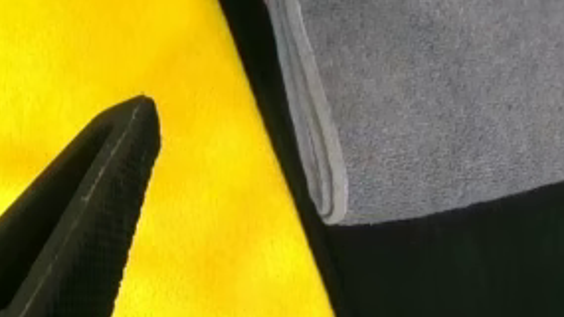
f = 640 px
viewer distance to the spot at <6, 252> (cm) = 8.9
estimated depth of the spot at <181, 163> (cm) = 23.8
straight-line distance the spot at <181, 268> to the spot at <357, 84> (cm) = 9.8
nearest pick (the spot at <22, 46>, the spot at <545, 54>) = spot at <22, 46>
